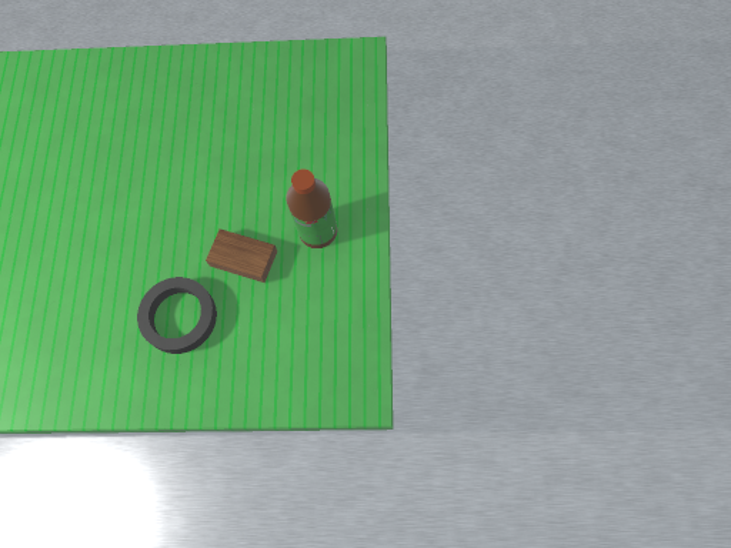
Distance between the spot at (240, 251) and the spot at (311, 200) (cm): 16.4 cm
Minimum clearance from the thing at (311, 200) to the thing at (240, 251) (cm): 3.9 cm
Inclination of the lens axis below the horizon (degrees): 70°
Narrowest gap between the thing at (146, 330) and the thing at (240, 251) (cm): 3.3 cm
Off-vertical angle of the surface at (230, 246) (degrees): 90°
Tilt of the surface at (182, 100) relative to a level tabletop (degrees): 0°
